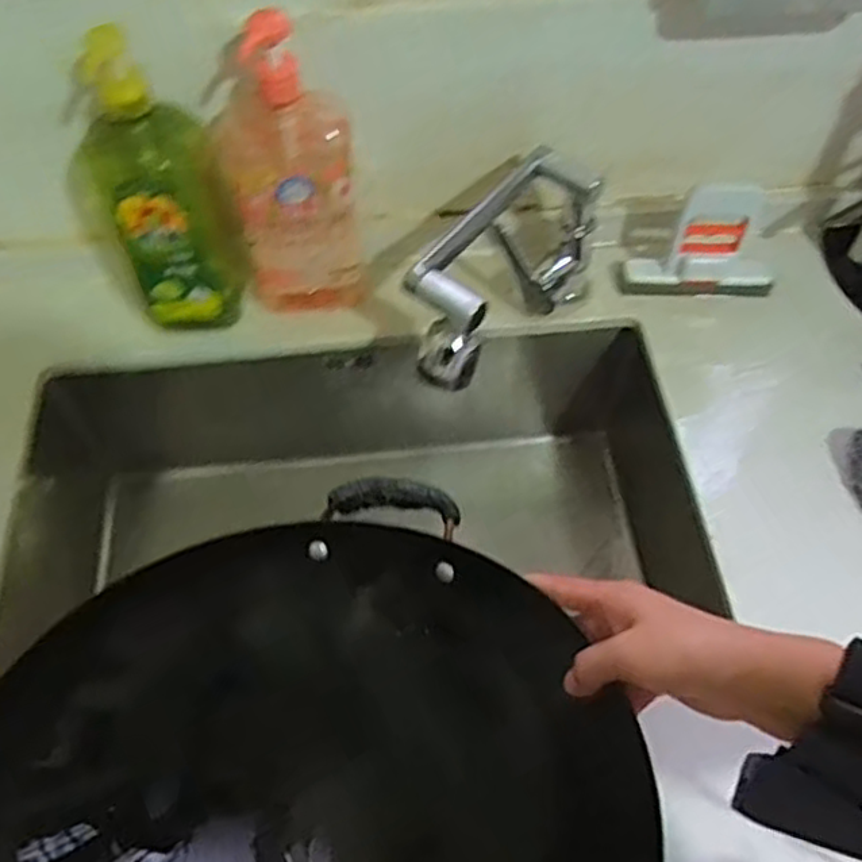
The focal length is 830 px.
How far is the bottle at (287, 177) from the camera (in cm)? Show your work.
Edge pixels: (269, 7), (298, 311)
Actual span ≈ 26.8 cm
Apparent span = √((298 − 269)² + (311 − 7)²) = 305 px
Distance from the camera = focal length × actual span ÷ apparent span = 830 × 26.8 ÷ 305 = 72.9 cm
